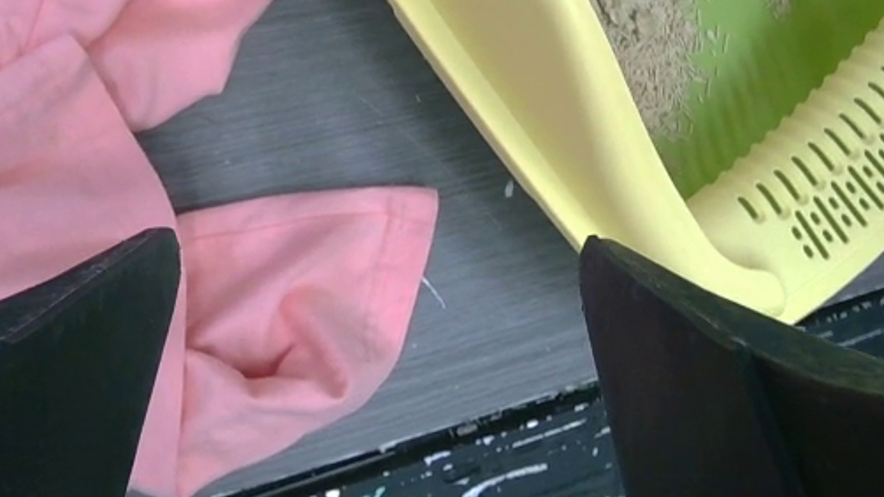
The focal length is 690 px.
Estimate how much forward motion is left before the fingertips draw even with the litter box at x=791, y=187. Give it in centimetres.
11.4 centimeters
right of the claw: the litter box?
yep
